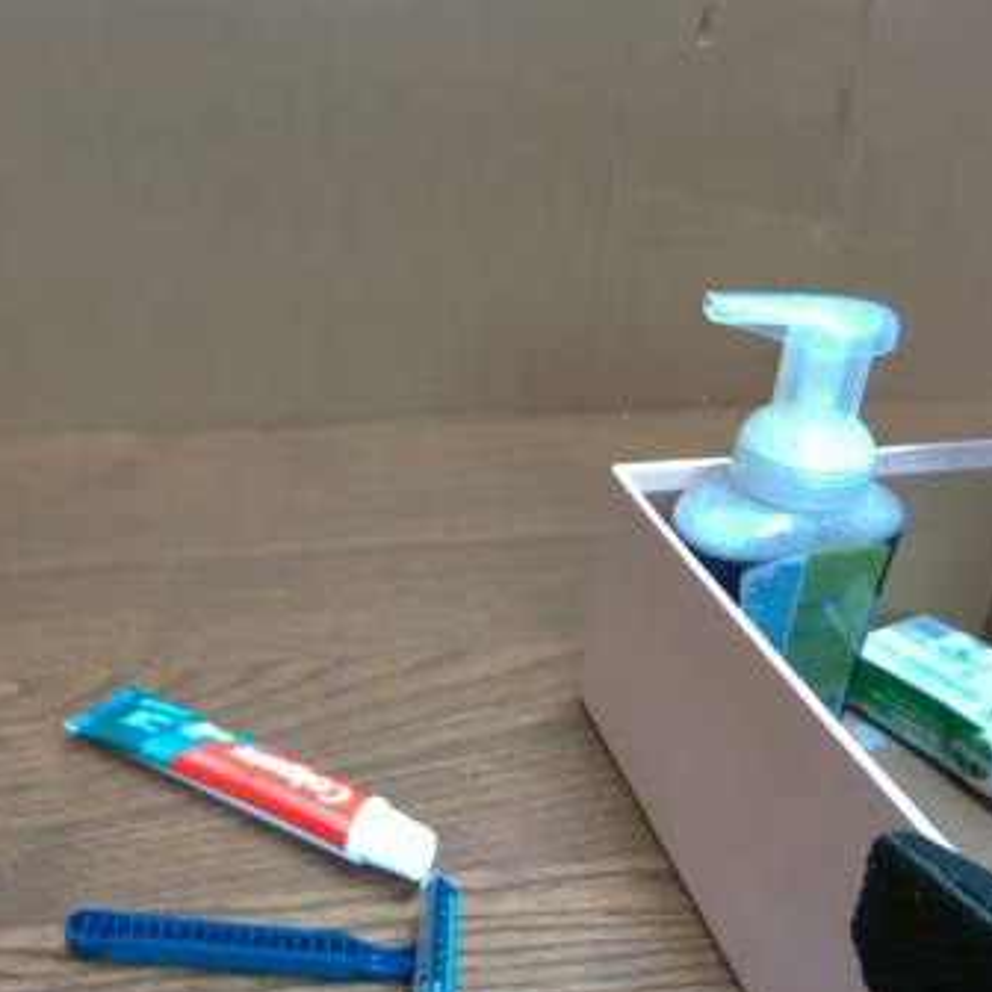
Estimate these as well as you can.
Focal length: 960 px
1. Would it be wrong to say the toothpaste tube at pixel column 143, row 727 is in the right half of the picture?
yes
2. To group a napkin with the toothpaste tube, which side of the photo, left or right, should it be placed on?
left
